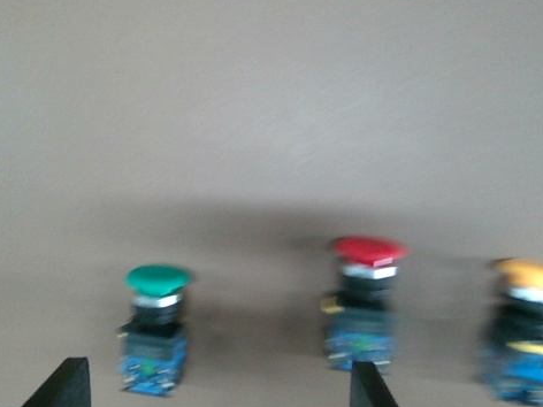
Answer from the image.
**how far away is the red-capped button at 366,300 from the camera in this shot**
26.8 centimeters

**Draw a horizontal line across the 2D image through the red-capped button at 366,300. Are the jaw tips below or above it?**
Below

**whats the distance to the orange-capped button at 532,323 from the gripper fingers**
19.5 centimeters

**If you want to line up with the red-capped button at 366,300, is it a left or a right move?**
Right

